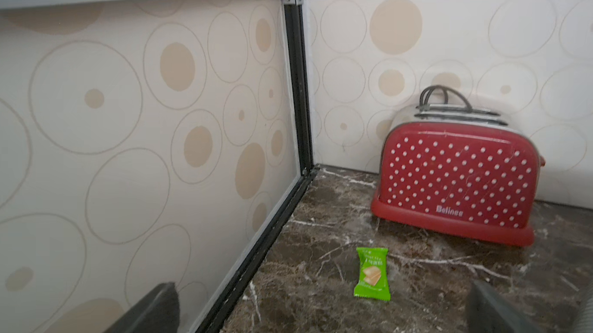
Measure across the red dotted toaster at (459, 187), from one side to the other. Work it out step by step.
True size ≈ 22.0 cm
Edges: (450, 233), (475, 108)
Size in the image = √((475 − 450)² + (233 − 108)²) = 127 px
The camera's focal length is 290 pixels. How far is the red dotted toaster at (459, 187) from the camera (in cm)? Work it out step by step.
Depth = focal length × true size / size in the image = 290 × 22.0 / 127 = 50.2 cm
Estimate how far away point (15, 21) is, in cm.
22.5
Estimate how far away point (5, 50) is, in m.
0.222
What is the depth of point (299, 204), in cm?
63.0
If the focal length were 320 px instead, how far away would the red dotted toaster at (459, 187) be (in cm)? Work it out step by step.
Depth = focal length × true size / size in the image = 320 × 22.0 / 127 = 55.4 cm
